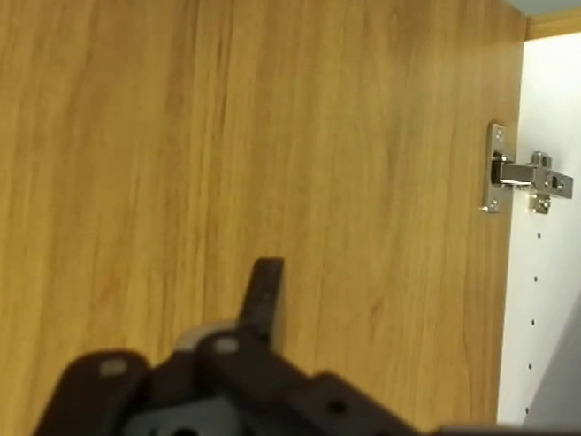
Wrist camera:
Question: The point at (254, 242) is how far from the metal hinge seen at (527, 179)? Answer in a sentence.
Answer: Measured in 3D, the distance from the metal hinge seen at (527, 179) to the point at (254, 242) is 22.5 centimeters.

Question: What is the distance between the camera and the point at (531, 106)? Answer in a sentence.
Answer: The point at (531, 106) has a depth from the camera of 44.2 centimeters.

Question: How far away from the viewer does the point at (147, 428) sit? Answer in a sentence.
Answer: Judging by eye, the point at (147, 428) is 11.0 centimeters from the camera.

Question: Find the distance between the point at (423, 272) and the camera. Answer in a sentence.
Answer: Along the camera's viewing axis, the point at (423, 272) is 36.2 centimeters out.

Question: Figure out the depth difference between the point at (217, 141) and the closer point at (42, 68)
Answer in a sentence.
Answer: The offset in depth of the point at (217, 141) relative to the point at (42, 68) is 4.8 centimeters.

